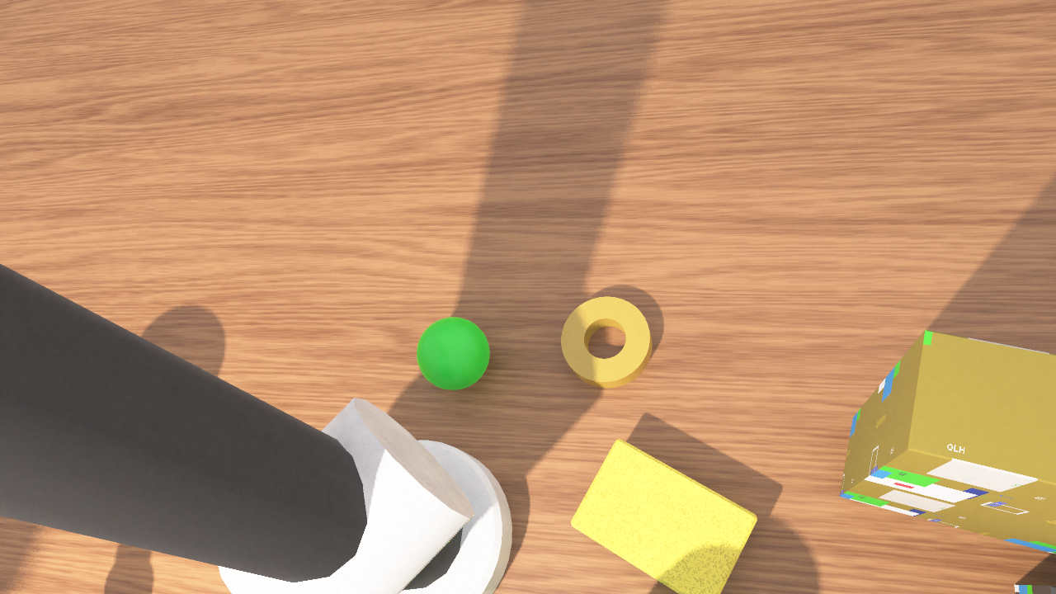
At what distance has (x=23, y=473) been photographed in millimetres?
235

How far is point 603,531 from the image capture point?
48.4cm

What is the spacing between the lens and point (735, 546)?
461 millimetres

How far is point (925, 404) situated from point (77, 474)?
0.333m

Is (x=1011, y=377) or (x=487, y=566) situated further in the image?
(x=487, y=566)

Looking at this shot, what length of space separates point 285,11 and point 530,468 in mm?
569

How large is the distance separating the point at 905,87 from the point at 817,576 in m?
0.385

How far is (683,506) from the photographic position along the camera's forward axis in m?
0.477

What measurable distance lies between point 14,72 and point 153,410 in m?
0.824

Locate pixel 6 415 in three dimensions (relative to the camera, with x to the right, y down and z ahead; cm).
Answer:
(-16.1, 3.7, 22.3)

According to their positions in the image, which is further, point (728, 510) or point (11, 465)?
point (728, 510)

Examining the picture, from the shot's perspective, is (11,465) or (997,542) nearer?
(11,465)

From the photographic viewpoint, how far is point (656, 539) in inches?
18.66

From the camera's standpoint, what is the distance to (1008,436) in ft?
0.988

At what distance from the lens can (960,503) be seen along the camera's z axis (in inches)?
15.20

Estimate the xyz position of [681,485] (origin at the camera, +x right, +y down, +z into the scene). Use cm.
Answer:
(10.2, 12.5, 48.2)

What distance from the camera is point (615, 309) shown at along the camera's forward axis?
1.821ft
